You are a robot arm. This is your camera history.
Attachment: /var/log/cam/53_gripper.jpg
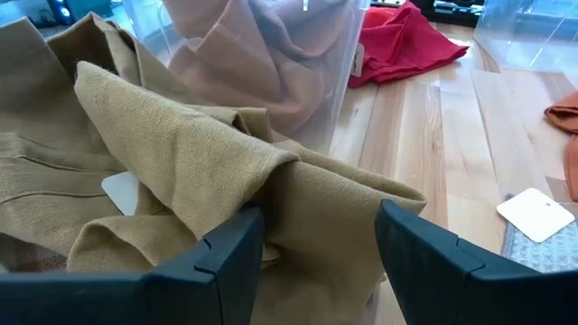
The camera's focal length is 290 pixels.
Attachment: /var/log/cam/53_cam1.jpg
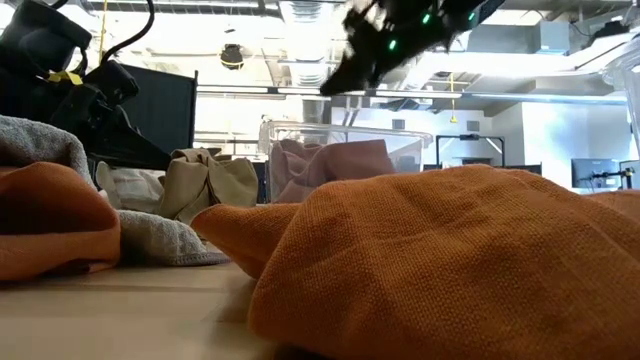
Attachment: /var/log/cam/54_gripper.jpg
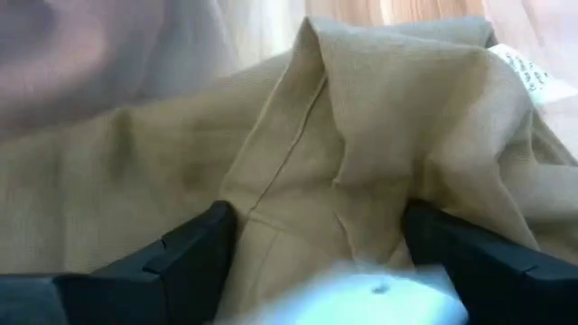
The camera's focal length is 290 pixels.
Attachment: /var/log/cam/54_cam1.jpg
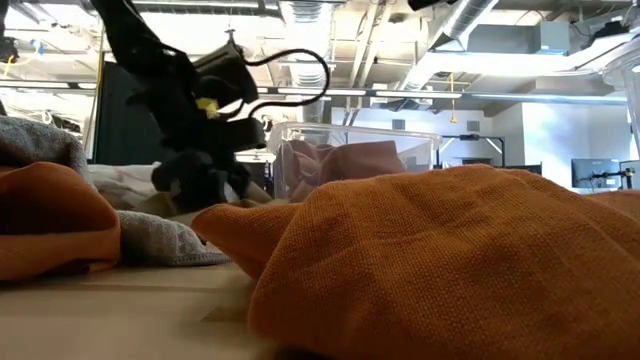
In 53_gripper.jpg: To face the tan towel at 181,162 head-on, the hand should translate 5.5 centimetres left and 1.5 centimetres up.
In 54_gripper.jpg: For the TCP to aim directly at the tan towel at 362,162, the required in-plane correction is 1.3 centimetres right and 2.4 centimetres up.
